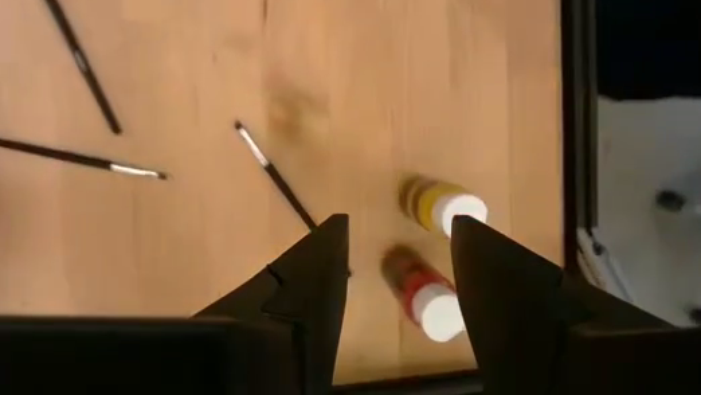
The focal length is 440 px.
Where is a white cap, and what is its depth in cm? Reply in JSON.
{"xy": [437, 309], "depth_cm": 23.9}
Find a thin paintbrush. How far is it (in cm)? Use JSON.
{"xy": [46, 152], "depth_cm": 29.2}
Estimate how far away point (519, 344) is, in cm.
7.1
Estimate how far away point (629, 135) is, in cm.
128.7
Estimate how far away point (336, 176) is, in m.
0.325
